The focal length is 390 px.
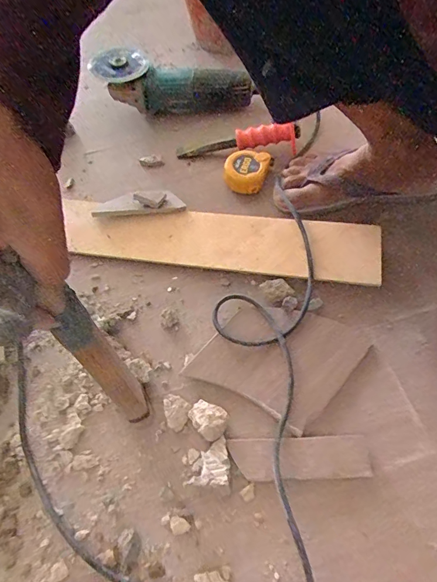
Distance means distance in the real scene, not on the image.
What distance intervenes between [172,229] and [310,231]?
0.192m

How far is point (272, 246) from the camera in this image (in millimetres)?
539

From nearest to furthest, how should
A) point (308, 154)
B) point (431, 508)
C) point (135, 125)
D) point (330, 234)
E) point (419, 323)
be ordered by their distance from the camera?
1. point (431, 508)
2. point (419, 323)
3. point (330, 234)
4. point (308, 154)
5. point (135, 125)

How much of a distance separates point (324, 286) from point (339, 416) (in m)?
0.159

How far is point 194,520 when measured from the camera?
0.395m

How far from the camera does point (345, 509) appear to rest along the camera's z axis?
39.5cm

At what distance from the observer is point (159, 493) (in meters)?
0.404

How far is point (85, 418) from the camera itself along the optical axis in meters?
0.446

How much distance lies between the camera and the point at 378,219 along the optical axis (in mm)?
568

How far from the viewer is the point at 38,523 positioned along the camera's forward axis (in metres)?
0.397

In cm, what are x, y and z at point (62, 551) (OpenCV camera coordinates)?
(-15.1, 25.3, 38.4)

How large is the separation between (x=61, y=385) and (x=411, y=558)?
40.6cm

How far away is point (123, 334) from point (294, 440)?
23.7 cm

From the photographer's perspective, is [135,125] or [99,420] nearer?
[99,420]

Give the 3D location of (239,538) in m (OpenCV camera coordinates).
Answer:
(0.020, 0.242, 0.386)

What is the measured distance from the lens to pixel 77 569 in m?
0.375

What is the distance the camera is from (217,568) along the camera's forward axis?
37.4cm

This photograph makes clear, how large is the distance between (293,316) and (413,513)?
235 mm

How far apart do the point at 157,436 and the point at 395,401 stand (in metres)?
0.271

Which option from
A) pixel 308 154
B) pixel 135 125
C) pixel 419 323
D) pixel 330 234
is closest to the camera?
pixel 419 323

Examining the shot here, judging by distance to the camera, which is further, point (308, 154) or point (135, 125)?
point (135, 125)

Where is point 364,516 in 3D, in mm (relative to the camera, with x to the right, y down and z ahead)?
(145, 224, 392)

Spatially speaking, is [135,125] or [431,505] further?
[135,125]
